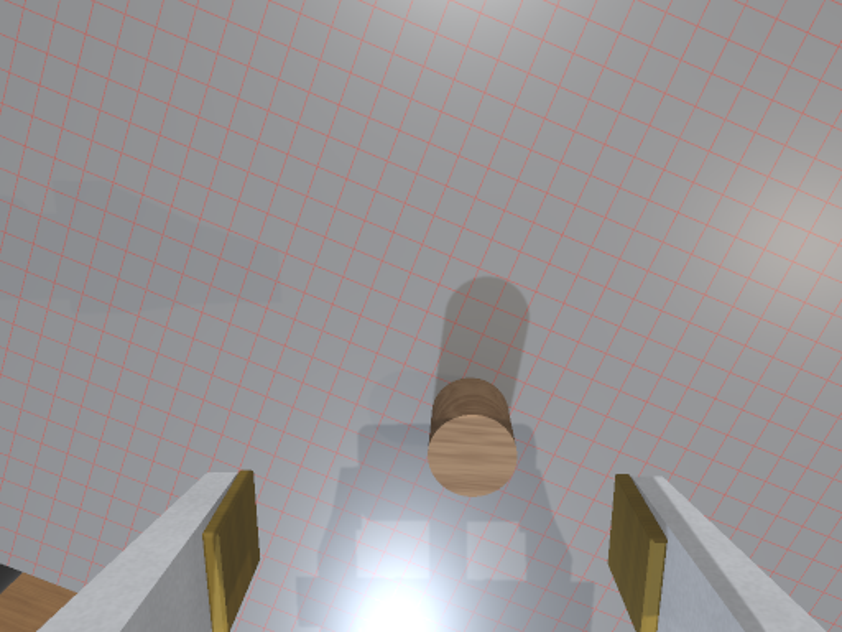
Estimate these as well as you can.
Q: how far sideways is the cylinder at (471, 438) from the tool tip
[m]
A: 0.013 metres to the right.
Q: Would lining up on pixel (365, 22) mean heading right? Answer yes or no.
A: No.
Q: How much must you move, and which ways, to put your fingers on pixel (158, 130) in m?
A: 0.103 metres to the left, 0.067 metres up and 0.148 metres forward.
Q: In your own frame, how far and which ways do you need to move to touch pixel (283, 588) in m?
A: 0.066 metres to the left, 0.128 metres down and 0.143 metres forward.
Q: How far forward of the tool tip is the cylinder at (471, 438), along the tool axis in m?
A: 0.104 metres.
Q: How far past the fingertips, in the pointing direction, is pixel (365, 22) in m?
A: 0.146 metres.
